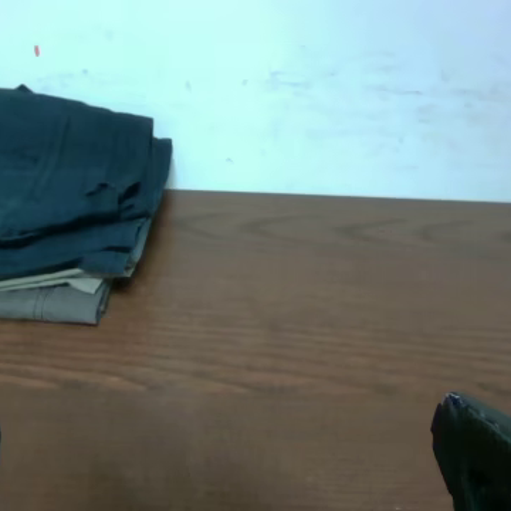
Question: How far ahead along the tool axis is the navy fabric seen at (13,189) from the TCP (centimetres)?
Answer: 32.3 centimetres or so.

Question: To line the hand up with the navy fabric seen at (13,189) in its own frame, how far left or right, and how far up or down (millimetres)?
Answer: Shift 182 millimetres left and 55 millimetres down.

